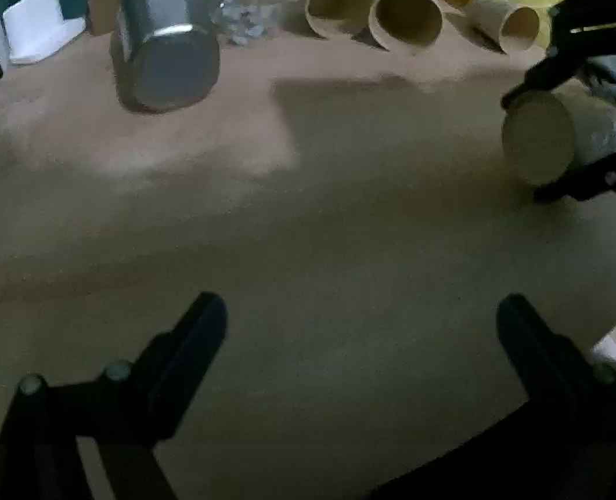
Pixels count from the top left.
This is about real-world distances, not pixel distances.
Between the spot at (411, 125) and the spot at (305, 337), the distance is 178 mm.
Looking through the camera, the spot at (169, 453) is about 126 mm away.
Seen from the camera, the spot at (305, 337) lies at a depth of 159 mm.
